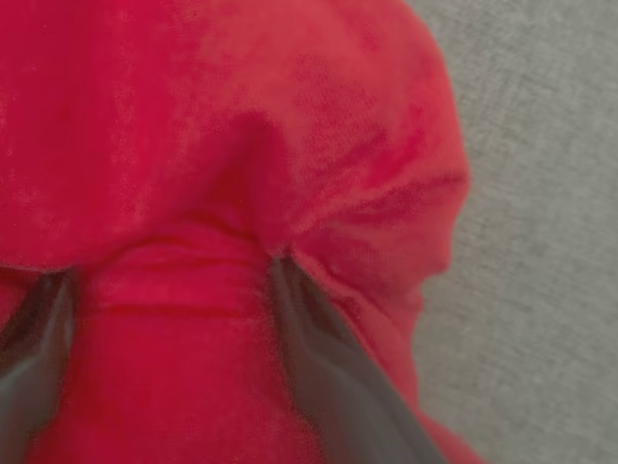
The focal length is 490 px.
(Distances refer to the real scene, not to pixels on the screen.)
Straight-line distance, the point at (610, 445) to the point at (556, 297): 33 mm.
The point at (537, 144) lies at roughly 115 mm from the camera.
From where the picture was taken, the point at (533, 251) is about 114 mm away.
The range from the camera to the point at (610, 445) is 116 mm.
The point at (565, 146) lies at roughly 117 mm from the camera.
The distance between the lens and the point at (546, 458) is 113 mm.
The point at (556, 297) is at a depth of 114 mm.
